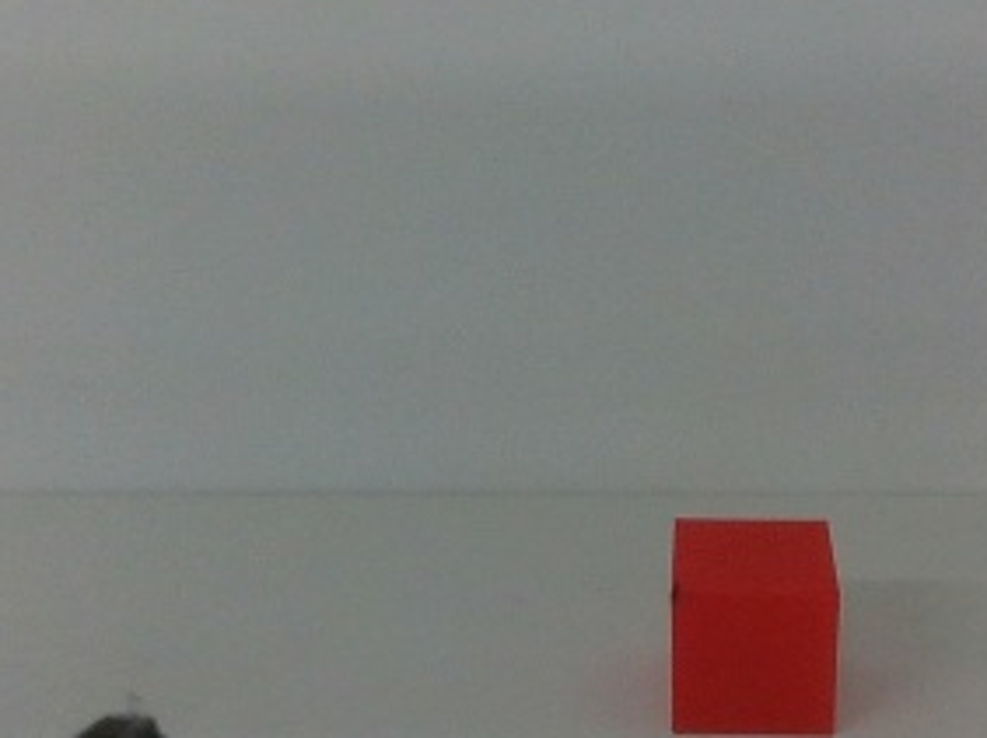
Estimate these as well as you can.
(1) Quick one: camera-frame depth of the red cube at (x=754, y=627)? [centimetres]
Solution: about 46.7 centimetres
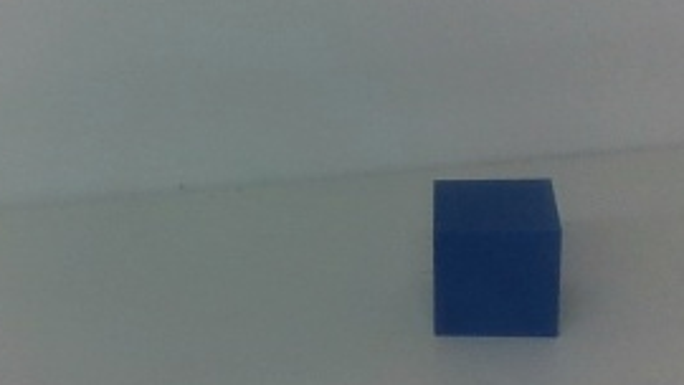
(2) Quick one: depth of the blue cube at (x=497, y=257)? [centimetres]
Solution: about 47.1 centimetres
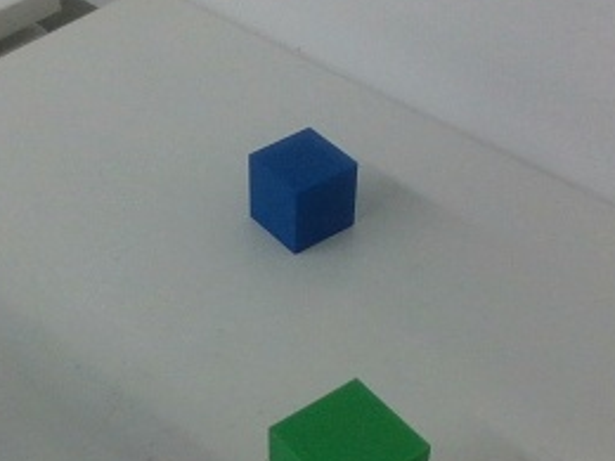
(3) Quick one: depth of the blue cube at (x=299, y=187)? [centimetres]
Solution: about 65.6 centimetres
